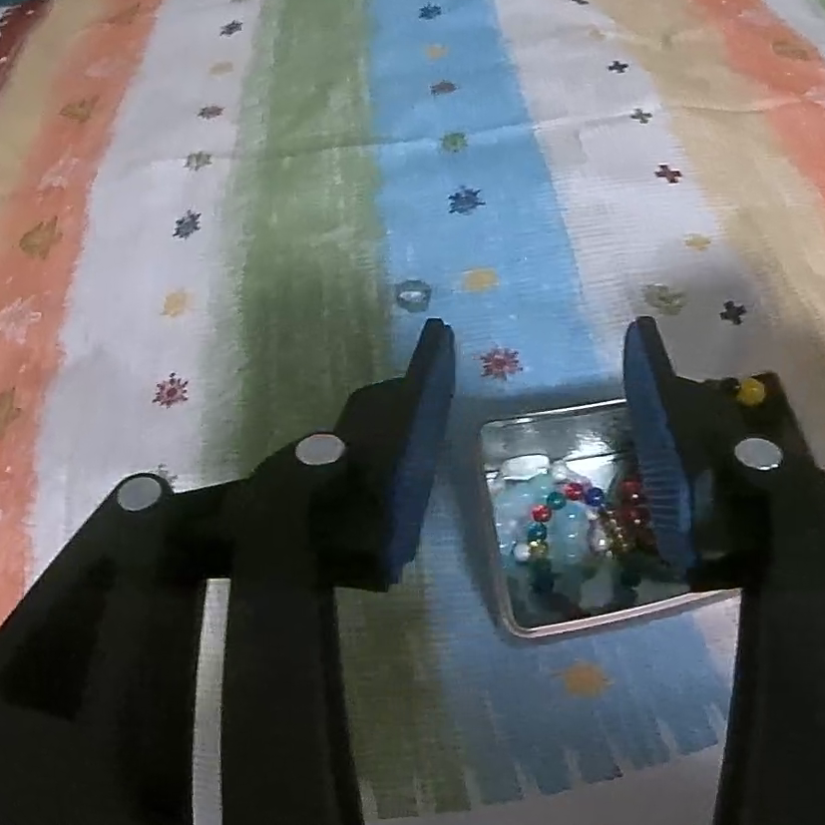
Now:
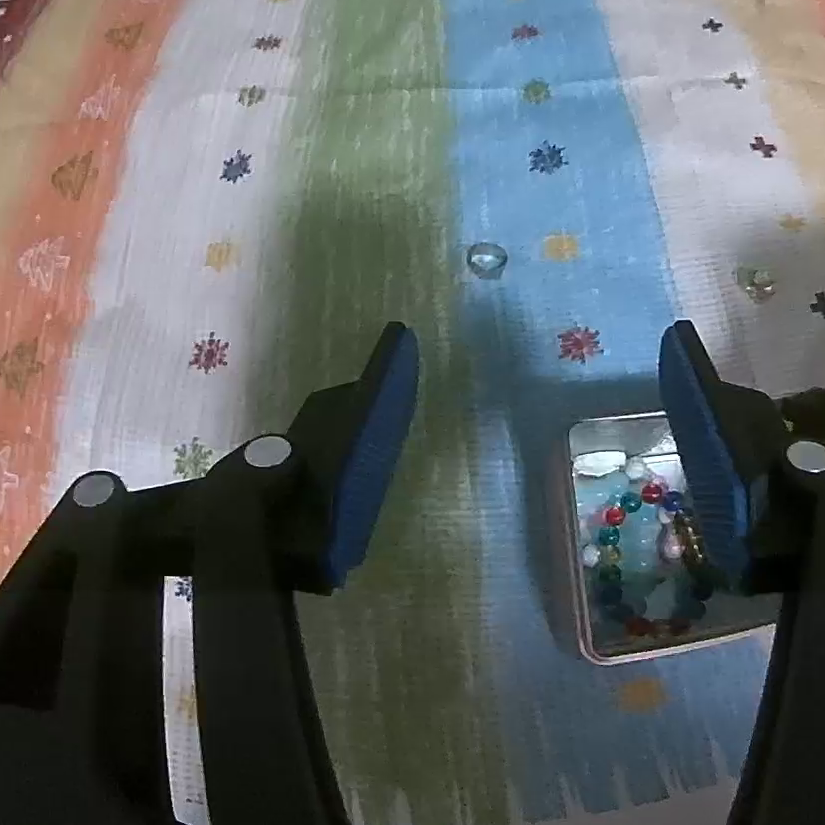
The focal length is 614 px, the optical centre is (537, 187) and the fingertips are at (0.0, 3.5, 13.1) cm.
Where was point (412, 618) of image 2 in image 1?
[362, 616]
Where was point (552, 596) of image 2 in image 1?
[489, 591]
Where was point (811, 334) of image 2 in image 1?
[722, 340]
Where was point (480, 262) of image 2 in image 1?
[407, 297]
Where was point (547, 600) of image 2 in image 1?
[485, 595]
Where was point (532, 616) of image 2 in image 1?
[473, 610]
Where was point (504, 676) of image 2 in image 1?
[451, 669]
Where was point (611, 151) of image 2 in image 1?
[523, 190]
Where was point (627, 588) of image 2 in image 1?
[558, 579]
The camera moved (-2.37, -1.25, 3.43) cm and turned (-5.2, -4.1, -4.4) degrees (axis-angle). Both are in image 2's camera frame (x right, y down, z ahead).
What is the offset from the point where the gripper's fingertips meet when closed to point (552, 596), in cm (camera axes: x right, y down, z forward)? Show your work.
Match in image 1: (489, 591)
Lens distortion: significant, but it mostly cancels in the depth
Without the rotation = (489, 591) rotated by (5.2, 4.1, 4.4) degrees = (507, 511)
Shift in y = 511 - 596 = -85 px
Pixels from centre = 511 - 187 = 324 px
Depth = (focal length * move down - pixels from centre * move ahead) / shift = (614 * (-1.25) - 324 * 3.43) / (-85) = (-767.5 - 1111.32) / (-85) = -1878.82 / (-85) = 22.1 cm
Right of the camera ≈ 0.6 cm
Down from the camera ≈ 17.5 cm
Offset = (right, down, depth) - fingertips = (0.6, 17.5, 22.1) - (0.0, 3.5, 13.1) = (0.6, 14.0, 9.0) cm
Between the fingers? no
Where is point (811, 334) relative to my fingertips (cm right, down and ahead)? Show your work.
Match in image 1: (722, 340)
Lens distortion: too large to triangulate
Depth ≈ 30.7 cm
Right of the camera ≈ 15.1 cm
Down from the camera ≈ 8.1 cm
Offset = (right, down, depth) - fingertips = (15.1, 8.1, 30.7) - (0.0, 3.5, 13.1) = (15.1, 4.6, 17.6) cm
Between the fingers? no
